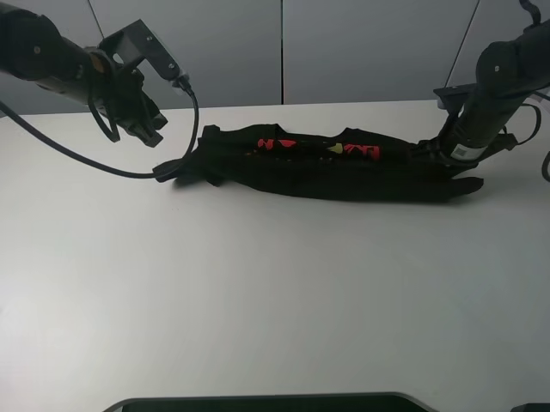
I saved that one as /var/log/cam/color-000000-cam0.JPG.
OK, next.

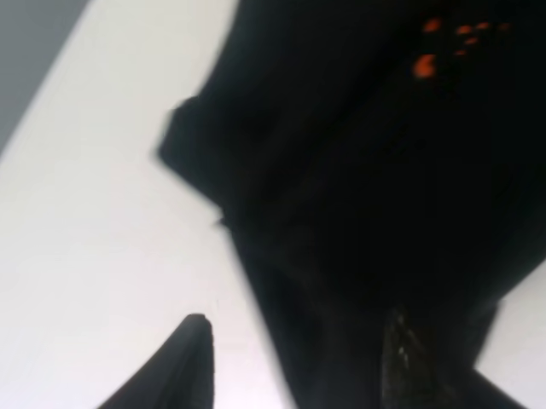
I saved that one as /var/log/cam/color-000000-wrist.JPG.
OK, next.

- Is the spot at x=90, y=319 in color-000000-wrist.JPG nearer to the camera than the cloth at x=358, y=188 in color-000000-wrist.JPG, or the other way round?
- the cloth at x=358, y=188 in color-000000-wrist.JPG
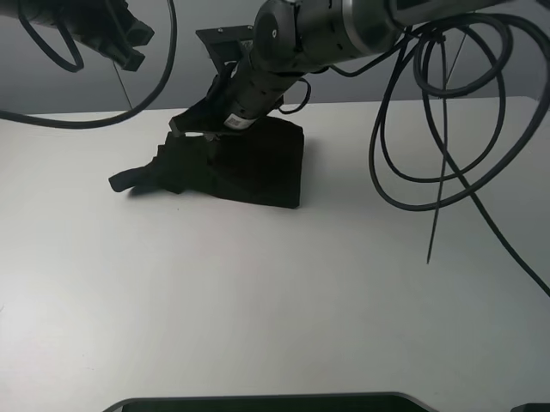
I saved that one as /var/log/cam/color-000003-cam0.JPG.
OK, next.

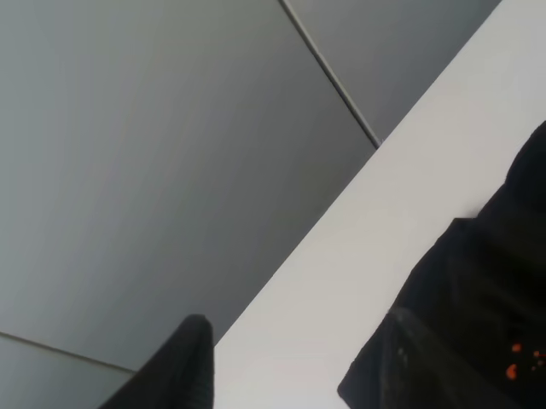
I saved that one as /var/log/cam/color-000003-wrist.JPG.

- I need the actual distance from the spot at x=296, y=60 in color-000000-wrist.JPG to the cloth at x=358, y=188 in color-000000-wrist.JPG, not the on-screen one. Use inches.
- around 2.4 inches
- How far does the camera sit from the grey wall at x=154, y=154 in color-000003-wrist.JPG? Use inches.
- around 18.1 inches
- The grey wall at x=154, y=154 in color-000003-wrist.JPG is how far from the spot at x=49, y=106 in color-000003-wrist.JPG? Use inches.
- around 3.9 inches
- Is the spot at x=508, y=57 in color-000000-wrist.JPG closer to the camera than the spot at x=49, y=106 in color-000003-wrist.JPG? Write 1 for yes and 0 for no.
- 1
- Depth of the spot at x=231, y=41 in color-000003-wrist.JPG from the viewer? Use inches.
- around 17.6 inches
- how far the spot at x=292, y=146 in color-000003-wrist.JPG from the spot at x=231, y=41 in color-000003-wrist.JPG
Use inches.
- around 5.6 inches
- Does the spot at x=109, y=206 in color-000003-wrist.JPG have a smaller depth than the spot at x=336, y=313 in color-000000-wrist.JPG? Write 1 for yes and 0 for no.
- 0
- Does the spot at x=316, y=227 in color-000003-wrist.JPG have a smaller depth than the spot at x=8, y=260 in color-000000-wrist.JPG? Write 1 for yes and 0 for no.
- 0
